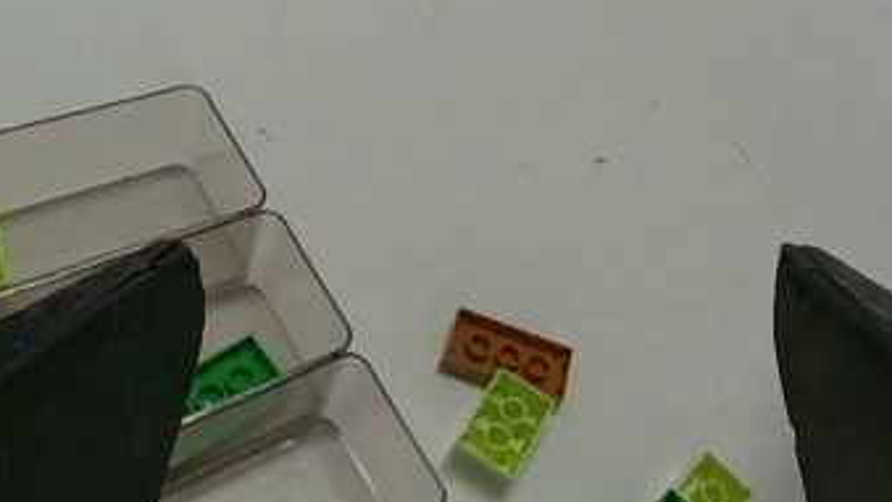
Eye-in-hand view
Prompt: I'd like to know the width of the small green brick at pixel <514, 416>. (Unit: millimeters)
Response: Around 33 mm across.

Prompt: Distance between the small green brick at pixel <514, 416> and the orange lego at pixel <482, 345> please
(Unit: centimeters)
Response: I'd say 4.2 cm.

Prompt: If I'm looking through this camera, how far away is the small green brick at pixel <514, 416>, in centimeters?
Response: It's about 49.9 cm away.

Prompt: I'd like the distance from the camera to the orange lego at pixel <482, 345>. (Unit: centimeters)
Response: Approximately 52.4 cm.

